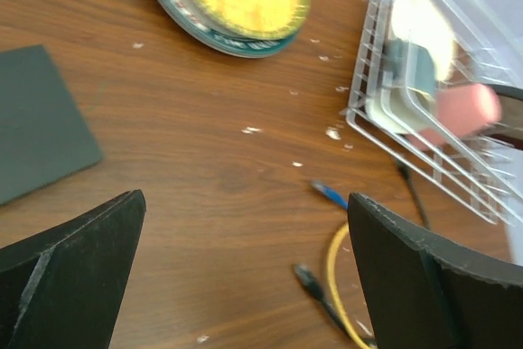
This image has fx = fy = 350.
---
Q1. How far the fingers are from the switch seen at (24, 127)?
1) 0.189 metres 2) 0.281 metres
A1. 1

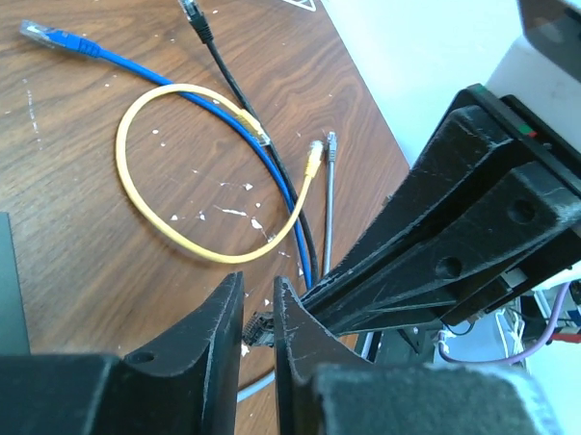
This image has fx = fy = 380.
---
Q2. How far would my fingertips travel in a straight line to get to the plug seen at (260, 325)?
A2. 0.019 metres

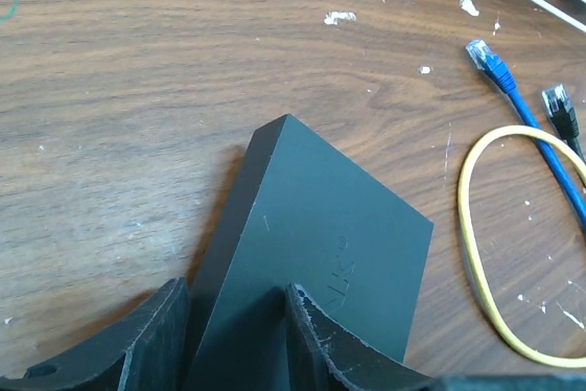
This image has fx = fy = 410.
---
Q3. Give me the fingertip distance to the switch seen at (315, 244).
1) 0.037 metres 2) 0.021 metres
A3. 1

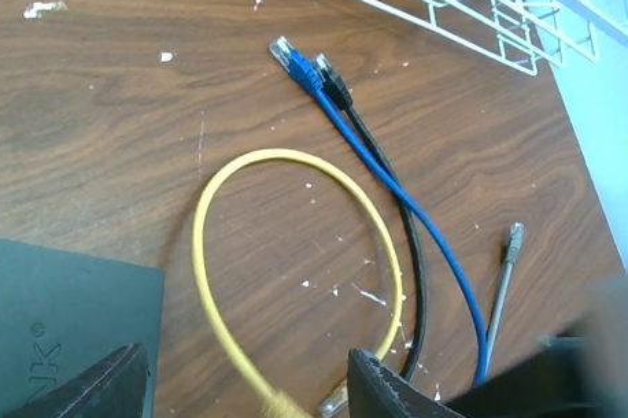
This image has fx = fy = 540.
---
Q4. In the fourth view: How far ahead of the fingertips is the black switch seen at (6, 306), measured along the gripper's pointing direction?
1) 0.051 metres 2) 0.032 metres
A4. 1

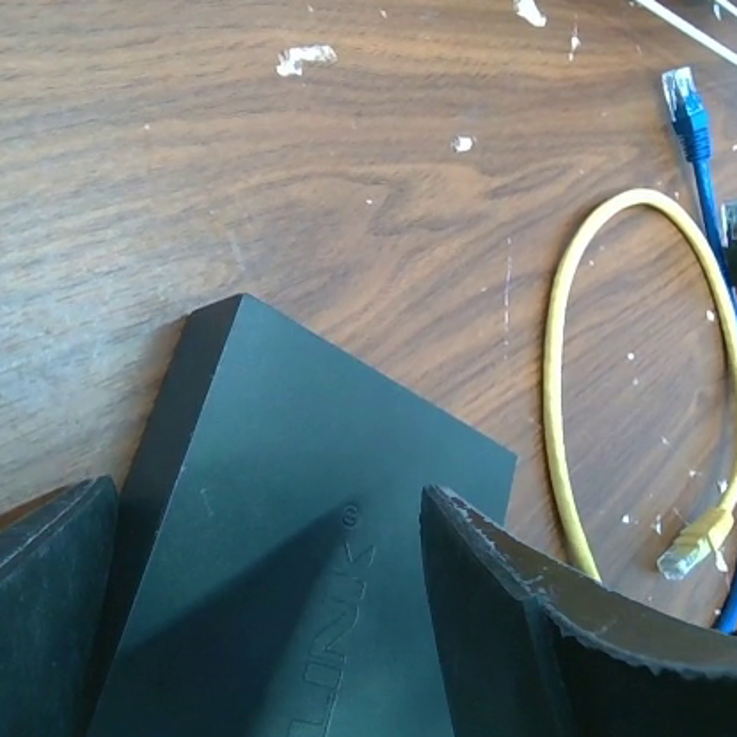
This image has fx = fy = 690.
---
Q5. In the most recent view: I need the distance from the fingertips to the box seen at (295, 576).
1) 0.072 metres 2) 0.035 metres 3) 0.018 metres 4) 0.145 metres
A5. 3

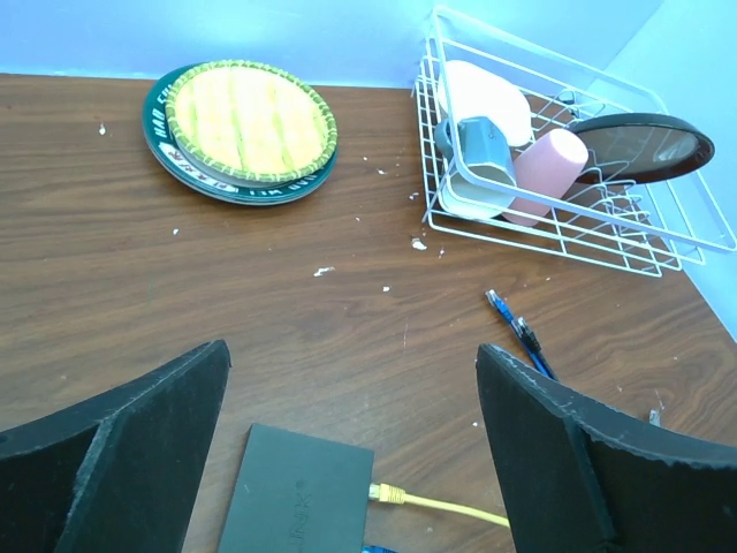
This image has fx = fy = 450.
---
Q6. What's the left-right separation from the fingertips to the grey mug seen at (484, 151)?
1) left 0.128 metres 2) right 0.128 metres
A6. 2

